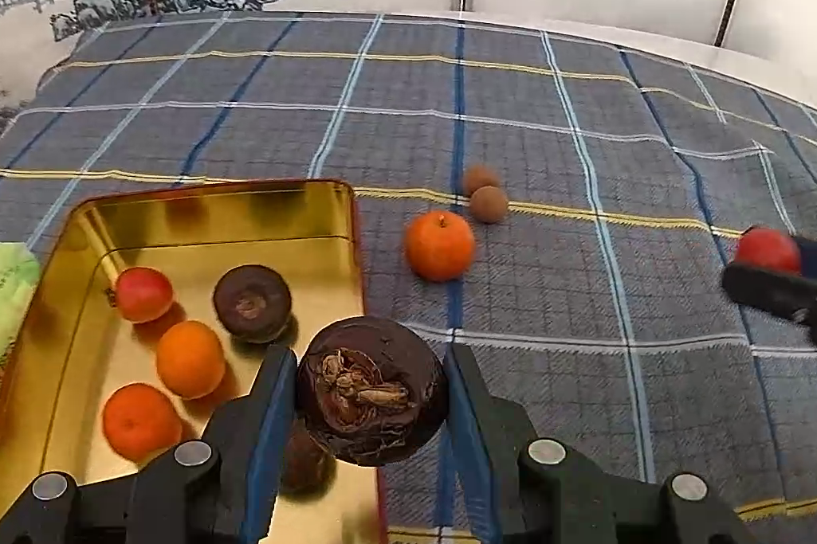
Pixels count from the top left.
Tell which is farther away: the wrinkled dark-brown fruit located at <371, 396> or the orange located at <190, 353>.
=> The orange
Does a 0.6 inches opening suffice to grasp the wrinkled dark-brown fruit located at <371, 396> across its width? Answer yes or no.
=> No
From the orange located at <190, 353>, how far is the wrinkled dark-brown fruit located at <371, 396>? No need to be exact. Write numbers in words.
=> Six inches
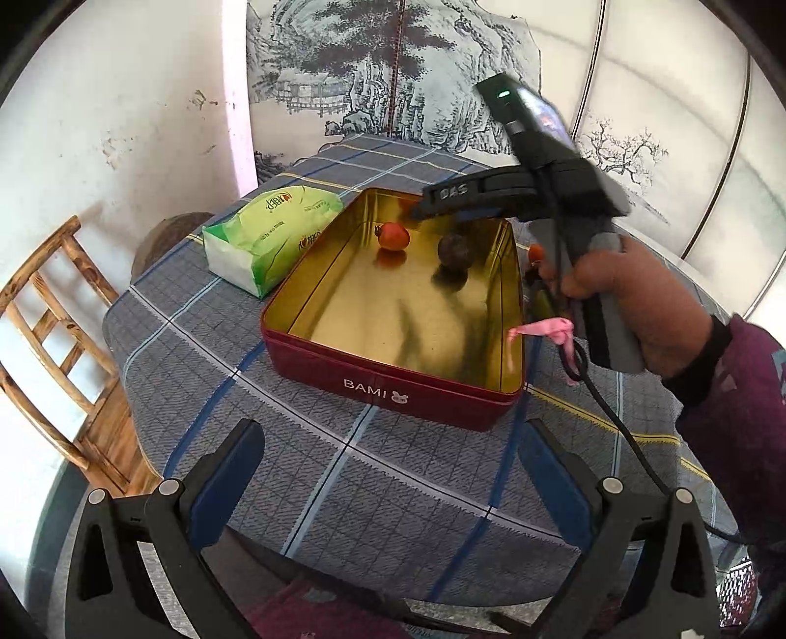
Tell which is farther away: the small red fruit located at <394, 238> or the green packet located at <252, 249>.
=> The small red fruit
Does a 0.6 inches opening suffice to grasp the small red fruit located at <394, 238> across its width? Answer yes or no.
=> No
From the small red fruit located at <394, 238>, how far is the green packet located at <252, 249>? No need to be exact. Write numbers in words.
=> Six inches
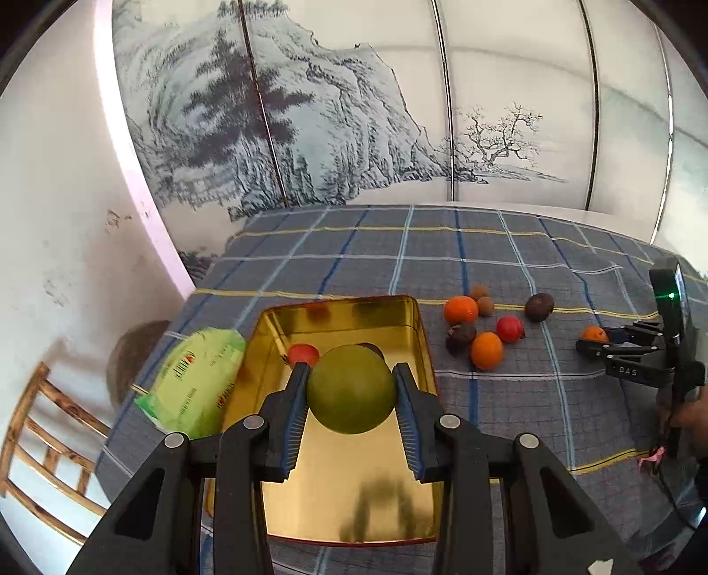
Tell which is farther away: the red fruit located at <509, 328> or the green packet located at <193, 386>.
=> The red fruit
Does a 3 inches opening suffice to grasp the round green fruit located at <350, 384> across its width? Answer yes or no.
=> Yes
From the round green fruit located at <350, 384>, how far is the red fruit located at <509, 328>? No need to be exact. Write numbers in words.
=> Ten inches
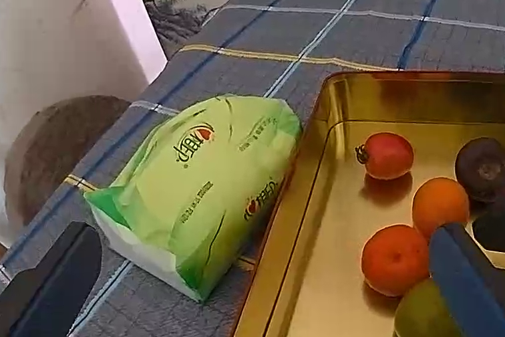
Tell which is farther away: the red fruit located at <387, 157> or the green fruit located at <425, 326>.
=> The red fruit
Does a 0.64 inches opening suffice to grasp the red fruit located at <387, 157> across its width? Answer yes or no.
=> No
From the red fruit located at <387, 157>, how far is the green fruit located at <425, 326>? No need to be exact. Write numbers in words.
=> Five inches
